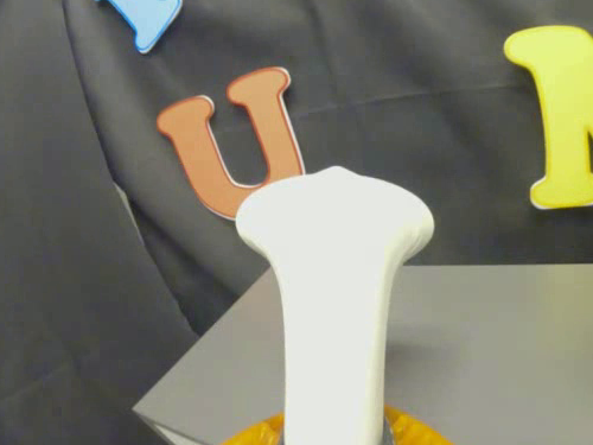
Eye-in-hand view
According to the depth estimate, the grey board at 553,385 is 193 millimeters from the camera.
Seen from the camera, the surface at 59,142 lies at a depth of 665 millimeters.
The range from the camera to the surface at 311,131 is 564 millimeters.
